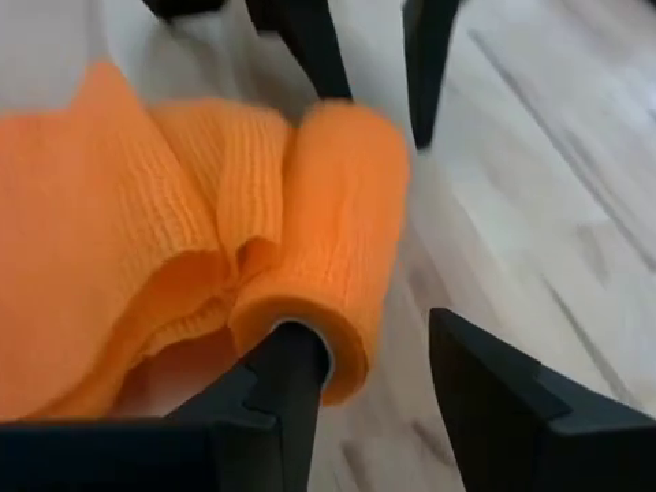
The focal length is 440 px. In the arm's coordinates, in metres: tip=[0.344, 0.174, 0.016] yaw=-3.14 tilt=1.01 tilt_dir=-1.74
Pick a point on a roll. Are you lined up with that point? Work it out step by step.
Roll: pixel (334, 205)
Spot straight below the gripper: (345, 365)
Error right in the image: about -0.016 m
Error up in the image: about 0.022 m
Image right, in the arm's axes = (cos(yaw), sin(yaw)) = (cos(-3.14), sin(-3.14)) = (-1.000, -0.002)
Image up, in the arm's axes = (-sin(yaw), cos(yaw)) = (0.002, -1.000)
Move = error right * image right + error up * image up = -0.016 * (-1.000, -0.002) + 0.022 * (0.002, -1.000) = (0.016, -0.022) m
New position = tip + move = (0.344, 0.174) + (0.016, -0.022) = (0.360, 0.152) m
Distance to move = sqrt(0.016^2 + (-0.022)^2) = 0.027 m
Lined up (within 0.02 m)? 0.027 >= 0.02, so no
